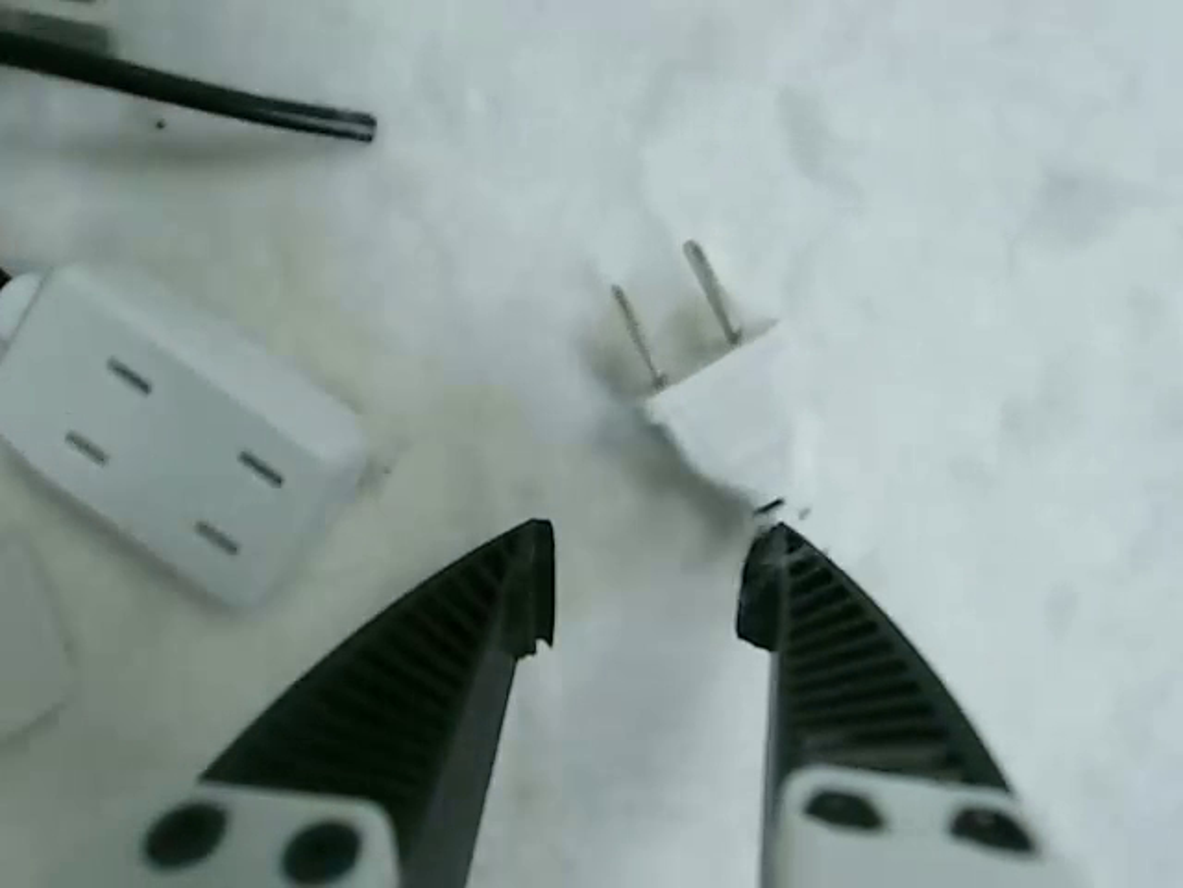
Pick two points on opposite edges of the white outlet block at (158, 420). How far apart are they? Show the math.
True size ≈ 3.7 cm
Edge pixels: (92, 515), (226, 324)
Apparent size = √((226 - 92)² + (515 - 324)²) = 233 px
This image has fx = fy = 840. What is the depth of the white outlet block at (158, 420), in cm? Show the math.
Depth = focal length × true size / apparent size = 840 × 3.7 / 233 = 13.3 cm
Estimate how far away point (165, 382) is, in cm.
13.3
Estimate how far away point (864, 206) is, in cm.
13.2
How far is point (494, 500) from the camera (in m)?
0.142
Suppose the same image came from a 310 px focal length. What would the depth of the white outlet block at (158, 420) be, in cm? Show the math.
Depth = focal length × true size / apparent size = 310 × 3.7 / 233 = 4.9 cm
